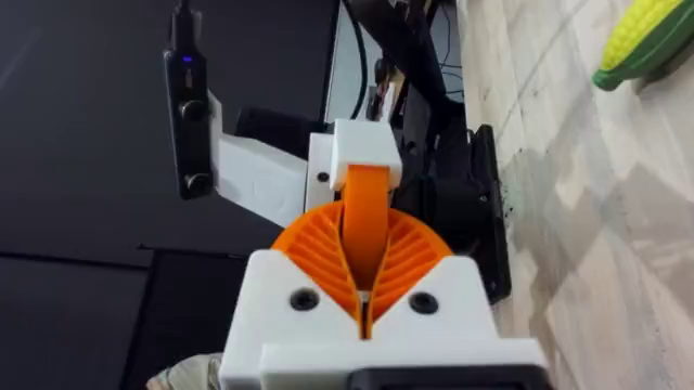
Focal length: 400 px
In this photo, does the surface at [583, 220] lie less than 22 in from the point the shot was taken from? yes
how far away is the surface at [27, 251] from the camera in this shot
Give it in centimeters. roughly 230.3 cm
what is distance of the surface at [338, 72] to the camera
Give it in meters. roughly 2.895 m
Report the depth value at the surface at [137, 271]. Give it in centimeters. roughly 231.5 cm
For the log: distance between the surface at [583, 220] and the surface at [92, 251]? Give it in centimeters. roughly 268.4 cm
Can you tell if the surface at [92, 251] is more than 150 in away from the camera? no
